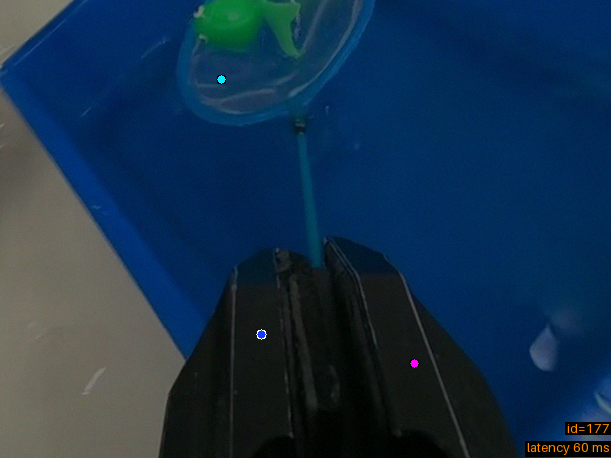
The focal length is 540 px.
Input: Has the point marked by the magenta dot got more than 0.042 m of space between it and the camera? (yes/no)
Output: yes
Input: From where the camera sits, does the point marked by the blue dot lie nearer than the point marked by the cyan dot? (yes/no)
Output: yes
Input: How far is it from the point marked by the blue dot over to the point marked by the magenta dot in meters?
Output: 0.018 m
